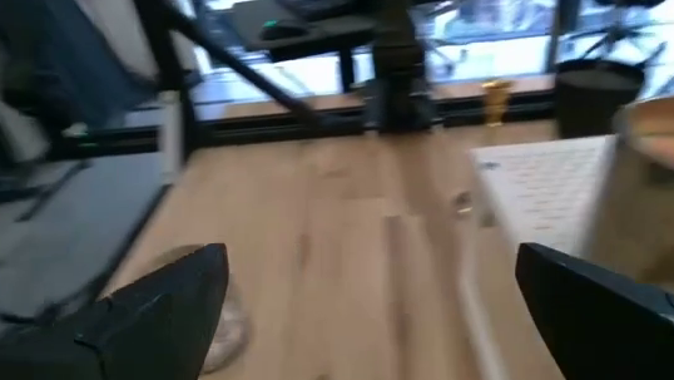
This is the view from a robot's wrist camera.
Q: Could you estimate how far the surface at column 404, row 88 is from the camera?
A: 64.9 centimetres
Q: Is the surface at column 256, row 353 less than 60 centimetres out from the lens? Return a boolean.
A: true
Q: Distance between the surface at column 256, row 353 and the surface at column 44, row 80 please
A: 61.6 centimetres
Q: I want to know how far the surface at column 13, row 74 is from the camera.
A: 66.4 centimetres
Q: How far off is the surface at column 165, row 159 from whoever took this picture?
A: 64.3 centimetres
